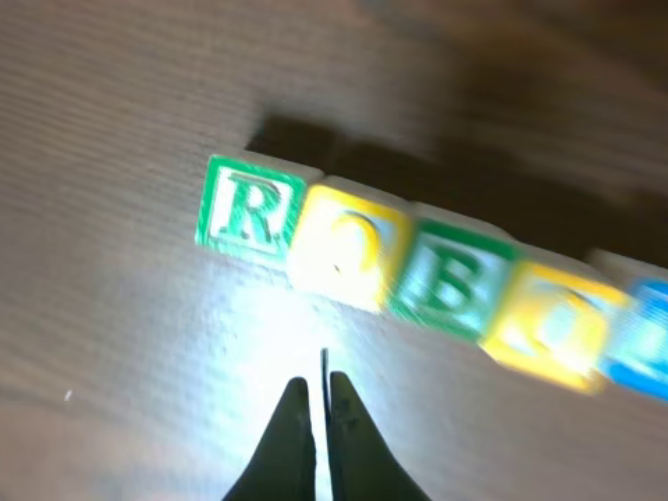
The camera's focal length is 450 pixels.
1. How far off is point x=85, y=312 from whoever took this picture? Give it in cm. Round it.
18 centimeters
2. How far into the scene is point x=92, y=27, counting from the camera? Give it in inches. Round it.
6 inches
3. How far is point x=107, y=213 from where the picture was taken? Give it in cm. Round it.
17 centimeters
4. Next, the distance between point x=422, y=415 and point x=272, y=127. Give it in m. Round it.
0.12 meters
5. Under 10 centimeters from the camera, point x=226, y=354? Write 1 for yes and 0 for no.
0
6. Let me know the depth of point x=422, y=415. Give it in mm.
172 millimeters
